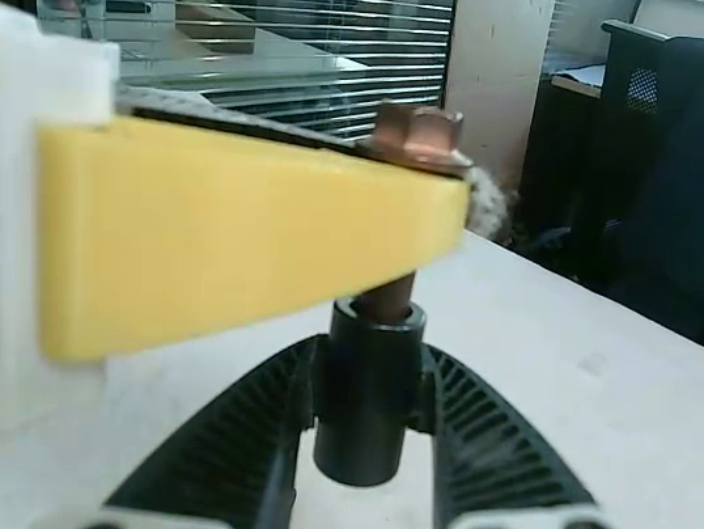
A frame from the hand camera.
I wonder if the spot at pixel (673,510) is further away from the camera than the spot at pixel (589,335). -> no
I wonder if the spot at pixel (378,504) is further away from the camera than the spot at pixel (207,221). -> yes
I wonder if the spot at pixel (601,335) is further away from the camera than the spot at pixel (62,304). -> yes
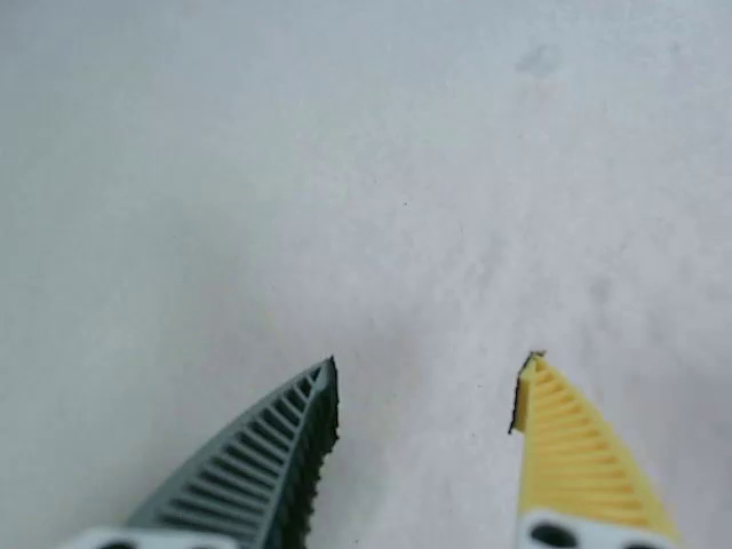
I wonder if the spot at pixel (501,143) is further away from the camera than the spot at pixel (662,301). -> yes
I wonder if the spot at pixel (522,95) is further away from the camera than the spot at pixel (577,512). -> yes
